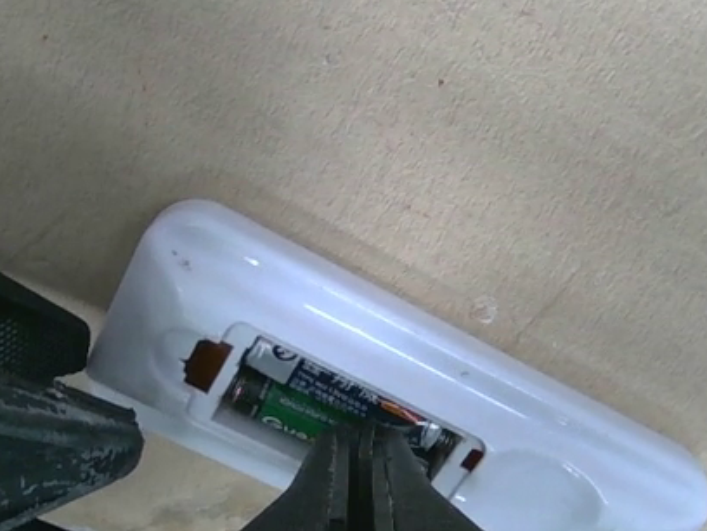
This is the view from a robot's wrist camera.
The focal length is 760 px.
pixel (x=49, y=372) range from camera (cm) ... 14
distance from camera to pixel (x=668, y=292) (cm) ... 16
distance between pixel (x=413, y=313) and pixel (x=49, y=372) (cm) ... 7
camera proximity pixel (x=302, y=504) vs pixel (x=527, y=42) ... pixel (x=302, y=504)
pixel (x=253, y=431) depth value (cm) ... 15
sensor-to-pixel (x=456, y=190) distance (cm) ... 15
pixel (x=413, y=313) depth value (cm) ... 15
